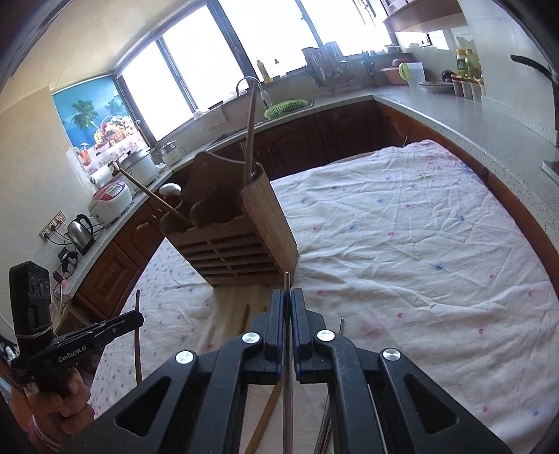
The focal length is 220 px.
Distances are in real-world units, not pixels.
(1) I want to know how far the point at 307,107 is from the point at 208,225.
Solution: 1.170 metres.
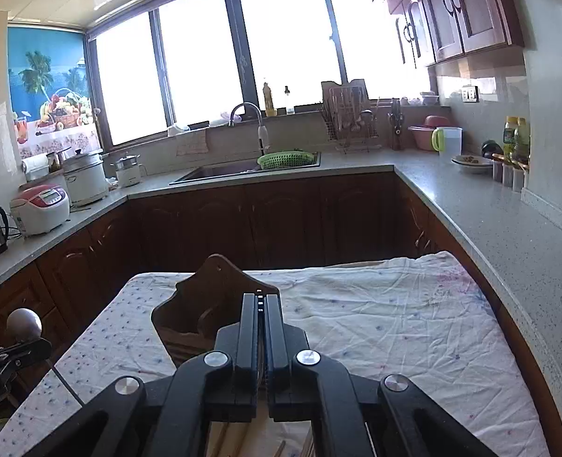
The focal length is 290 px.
(2) I want to know how far the point at 24,199 is from the point at 249,411.
Solution: 1.439 metres.
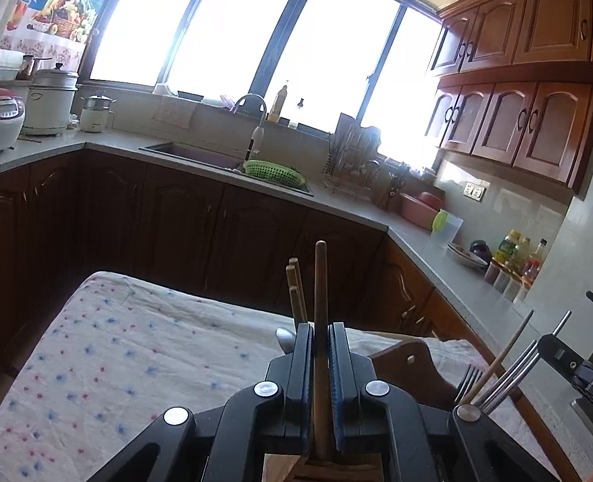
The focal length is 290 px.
(3) I want to know how far the point at 119,111 is from the point at 374,325.
Solution: 1.828 metres.
